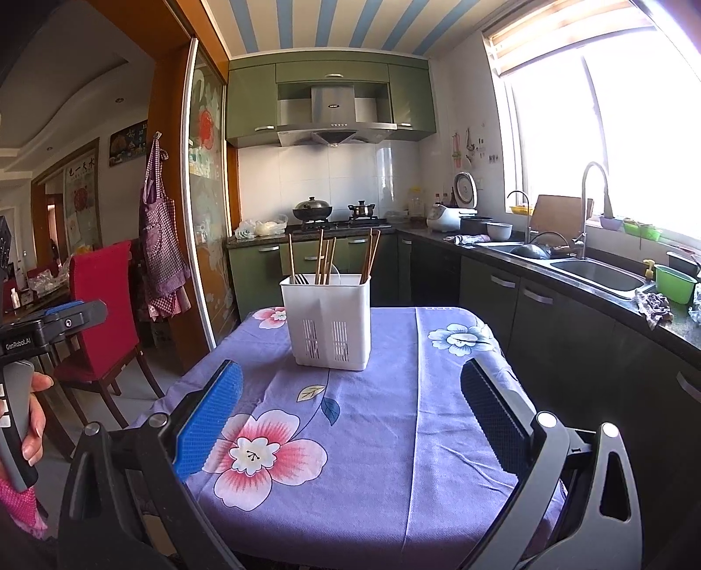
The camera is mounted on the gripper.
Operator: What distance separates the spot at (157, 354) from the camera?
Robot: About 6.0 feet
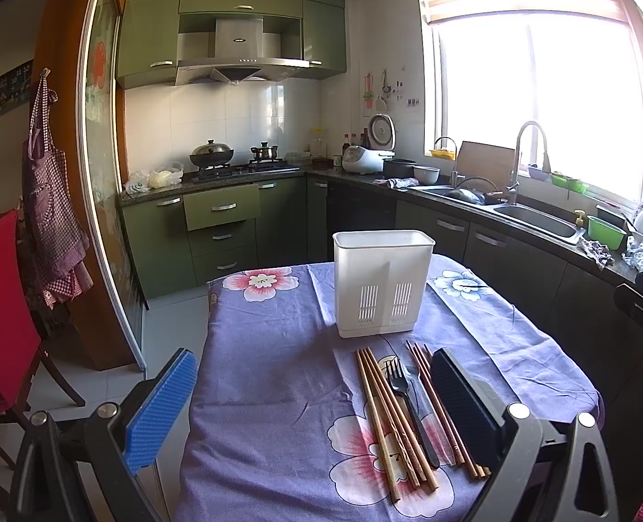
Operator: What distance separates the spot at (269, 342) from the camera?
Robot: About 1.4 feet
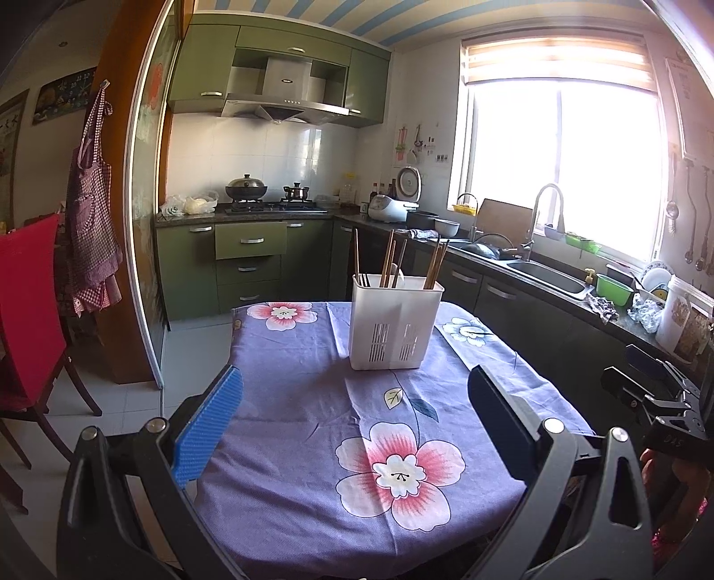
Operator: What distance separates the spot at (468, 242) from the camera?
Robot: About 4.8 feet
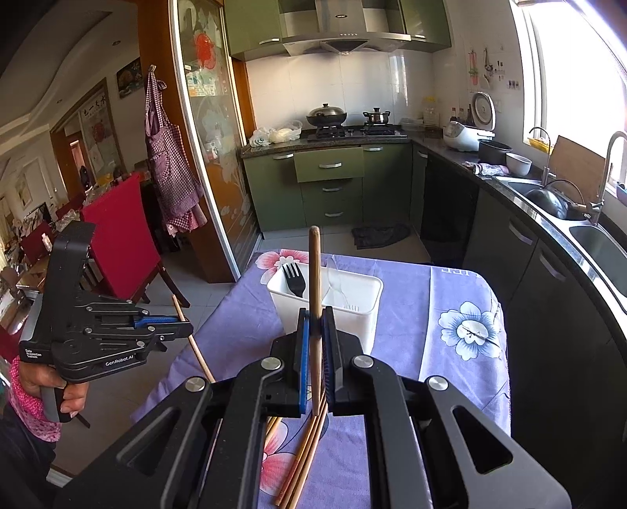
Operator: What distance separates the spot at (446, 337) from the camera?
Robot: About 1.2 feet
